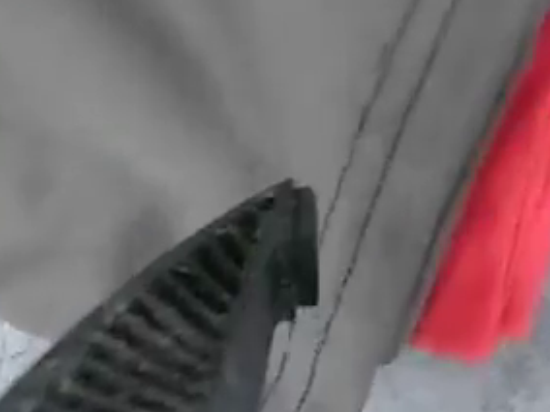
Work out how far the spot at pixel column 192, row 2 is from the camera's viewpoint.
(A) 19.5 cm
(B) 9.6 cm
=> A
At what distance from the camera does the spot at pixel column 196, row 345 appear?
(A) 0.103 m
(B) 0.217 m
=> A
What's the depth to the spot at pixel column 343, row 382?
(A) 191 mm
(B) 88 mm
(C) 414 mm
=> A
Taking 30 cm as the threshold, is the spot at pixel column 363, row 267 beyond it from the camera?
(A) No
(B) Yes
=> A
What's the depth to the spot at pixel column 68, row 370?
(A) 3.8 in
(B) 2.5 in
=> A
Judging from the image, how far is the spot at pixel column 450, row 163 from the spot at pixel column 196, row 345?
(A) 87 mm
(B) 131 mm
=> A
